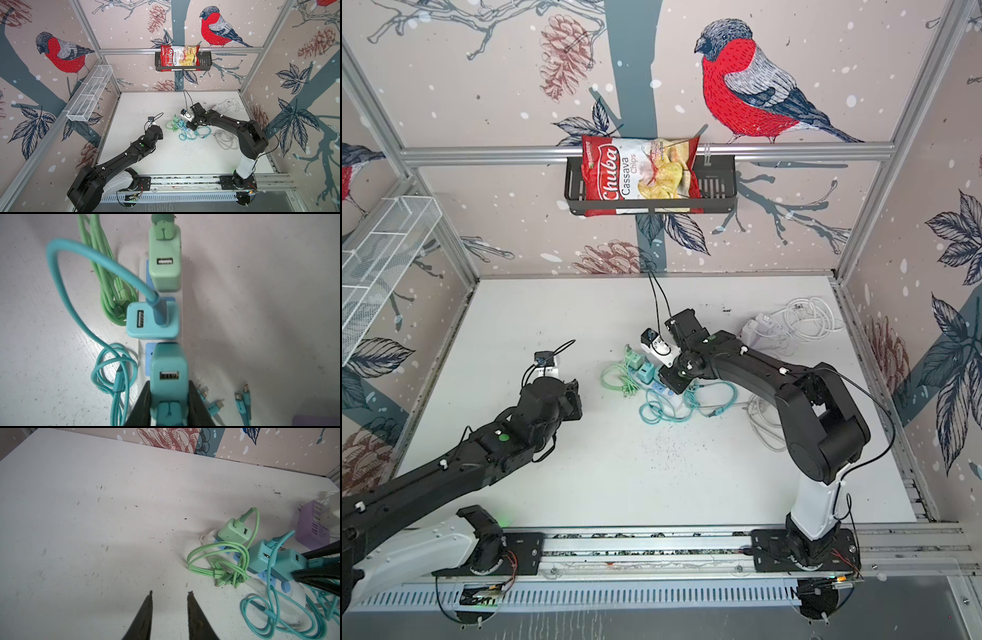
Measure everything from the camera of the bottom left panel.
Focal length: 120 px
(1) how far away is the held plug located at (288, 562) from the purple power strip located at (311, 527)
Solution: 218 mm.
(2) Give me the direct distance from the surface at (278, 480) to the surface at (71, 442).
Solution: 705 mm.
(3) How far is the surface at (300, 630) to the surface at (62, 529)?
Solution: 461 mm.
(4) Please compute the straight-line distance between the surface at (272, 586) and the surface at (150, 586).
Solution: 210 mm.
